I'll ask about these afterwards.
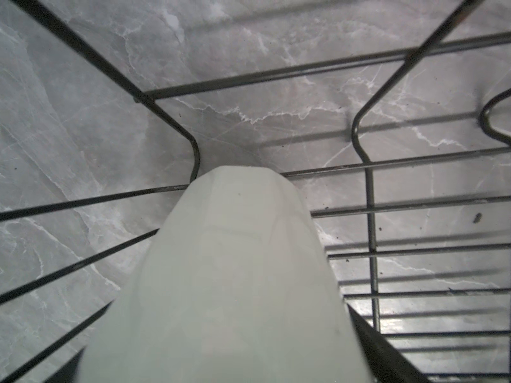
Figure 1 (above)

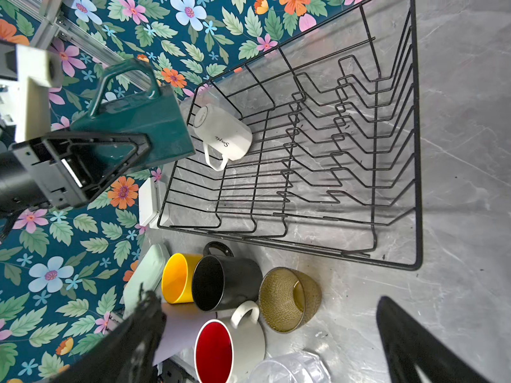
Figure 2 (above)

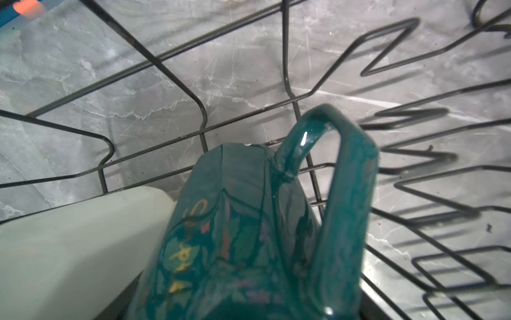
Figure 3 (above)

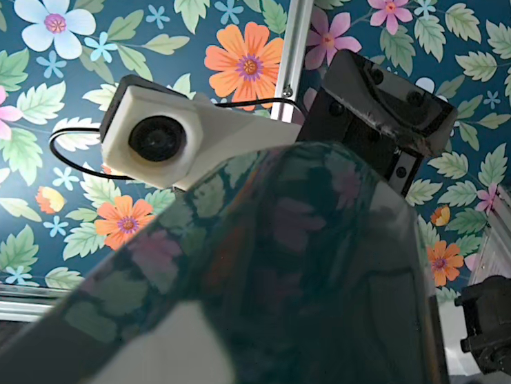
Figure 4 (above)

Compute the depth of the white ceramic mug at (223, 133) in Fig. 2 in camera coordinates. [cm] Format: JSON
{"answer_cm": 43.1}

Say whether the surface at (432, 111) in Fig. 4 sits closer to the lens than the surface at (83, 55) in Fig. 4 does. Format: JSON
{"answer": true}

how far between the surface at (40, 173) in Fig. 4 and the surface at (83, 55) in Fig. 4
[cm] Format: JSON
{"answer_cm": 17.6}

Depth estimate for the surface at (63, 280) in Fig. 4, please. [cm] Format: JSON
{"answer_cm": 88.6}

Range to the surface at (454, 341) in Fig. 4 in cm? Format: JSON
{"answer_cm": 45.8}

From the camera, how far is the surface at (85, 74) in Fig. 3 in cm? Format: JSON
{"answer_cm": 19.5}

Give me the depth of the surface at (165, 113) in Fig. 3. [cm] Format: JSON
{"answer_cm": 18.0}

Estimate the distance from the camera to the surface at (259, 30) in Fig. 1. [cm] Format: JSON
{"answer_cm": 14.8}

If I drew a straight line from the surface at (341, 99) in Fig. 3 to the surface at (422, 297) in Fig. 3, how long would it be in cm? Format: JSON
{"answer_cm": 16.6}

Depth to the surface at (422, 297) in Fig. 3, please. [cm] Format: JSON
{"answer_cm": 14.5}

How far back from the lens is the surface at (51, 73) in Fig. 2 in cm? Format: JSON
{"answer_cm": 22.1}

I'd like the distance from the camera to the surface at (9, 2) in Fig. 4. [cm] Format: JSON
{"answer_cm": 73.3}

